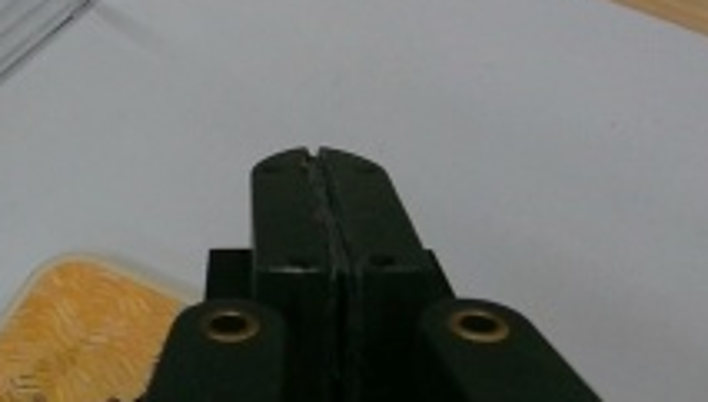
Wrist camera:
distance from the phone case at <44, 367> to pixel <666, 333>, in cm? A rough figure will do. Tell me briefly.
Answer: Straight line: 17 centimeters.
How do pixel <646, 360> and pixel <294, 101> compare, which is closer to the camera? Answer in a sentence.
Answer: That would be pixel <646, 360>.
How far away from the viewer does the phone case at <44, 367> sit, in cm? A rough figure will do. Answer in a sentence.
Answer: The camera is 18 centimeters from the phone case at <44, 367>.
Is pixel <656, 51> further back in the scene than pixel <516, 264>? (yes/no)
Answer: yes
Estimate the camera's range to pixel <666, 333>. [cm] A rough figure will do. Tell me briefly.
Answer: Close to 22 centimeters.
